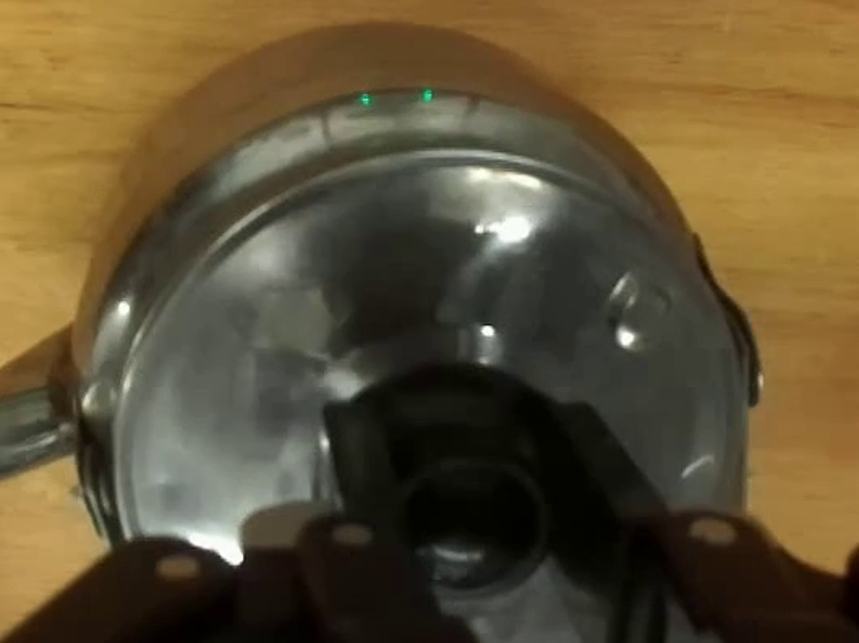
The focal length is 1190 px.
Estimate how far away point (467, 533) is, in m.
0.16
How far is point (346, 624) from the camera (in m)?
0.10
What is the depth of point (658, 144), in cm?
24.8
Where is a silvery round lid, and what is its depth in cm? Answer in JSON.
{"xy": [449, 237], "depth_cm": 16.1}
